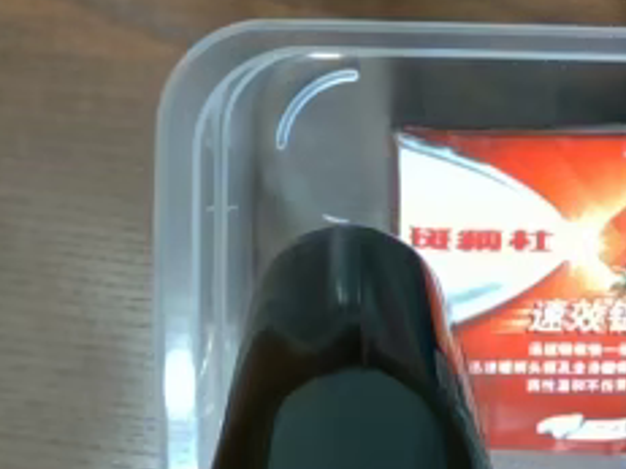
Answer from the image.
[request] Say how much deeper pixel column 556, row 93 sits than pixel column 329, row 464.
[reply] about 165 millimetres
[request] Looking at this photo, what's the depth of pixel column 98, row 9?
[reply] about 245 millimetres
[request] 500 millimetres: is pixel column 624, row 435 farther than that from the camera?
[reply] no
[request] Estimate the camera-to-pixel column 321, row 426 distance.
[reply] about 89 millimetres
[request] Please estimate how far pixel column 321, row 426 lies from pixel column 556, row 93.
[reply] about 185 millimetres
